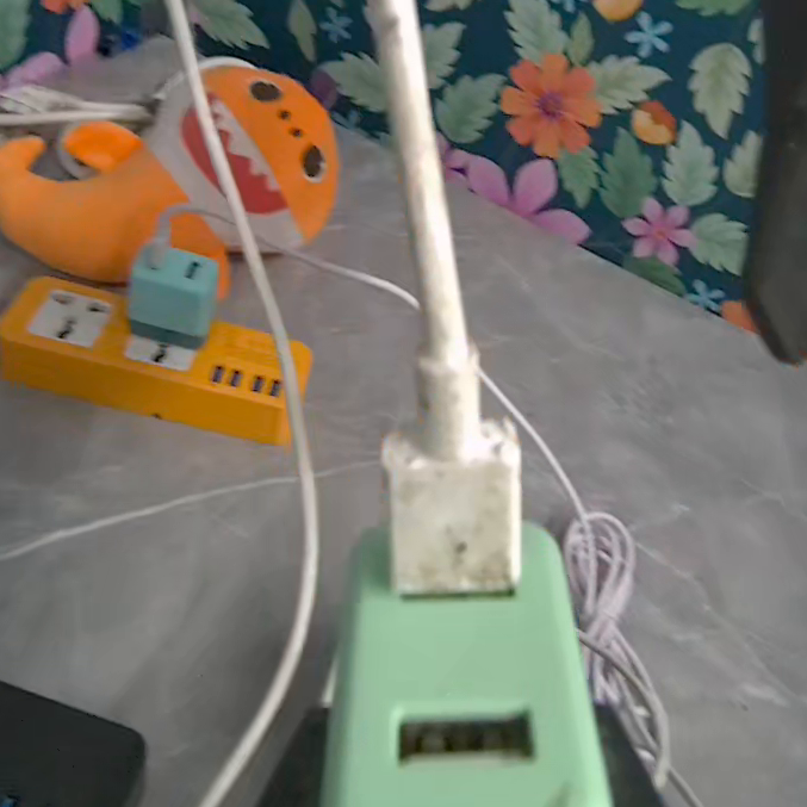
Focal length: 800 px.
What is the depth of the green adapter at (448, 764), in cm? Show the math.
Physical span ≈ 2.4 cm
Endpoints: (326, 764), (604, 764)
Span in pixels = 604 - 326 = 278 px
Depth = focal length · physical span / span in pixels = 800 · 2.4 / 278 = 6.9 cm
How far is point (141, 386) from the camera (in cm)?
42.6
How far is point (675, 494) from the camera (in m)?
0.52
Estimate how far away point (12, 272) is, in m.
0.48
